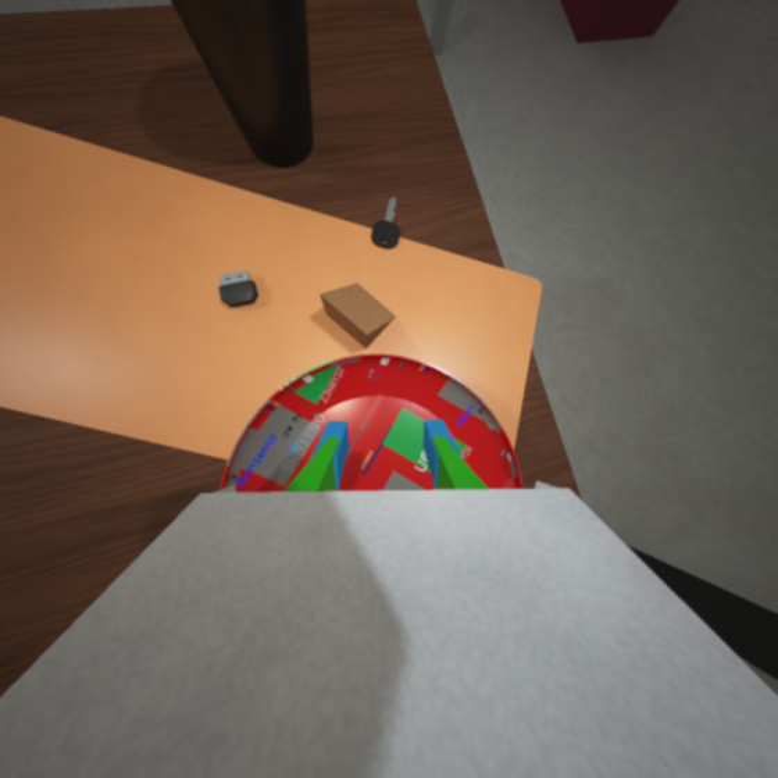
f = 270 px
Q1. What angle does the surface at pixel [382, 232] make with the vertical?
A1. About 89°.

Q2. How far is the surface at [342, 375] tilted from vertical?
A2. About 56°.

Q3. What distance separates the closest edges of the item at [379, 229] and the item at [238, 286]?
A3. About 0.116 m.

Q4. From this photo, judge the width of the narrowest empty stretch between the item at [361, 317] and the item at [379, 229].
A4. About 0.043 m.

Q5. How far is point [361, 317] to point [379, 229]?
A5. About 0.104 m.

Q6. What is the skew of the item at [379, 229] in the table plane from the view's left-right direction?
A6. About 78°.

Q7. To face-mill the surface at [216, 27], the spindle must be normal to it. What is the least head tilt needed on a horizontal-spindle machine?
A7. About 6°.

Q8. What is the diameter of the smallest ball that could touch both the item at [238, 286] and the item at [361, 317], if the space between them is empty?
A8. About 0.061 m.

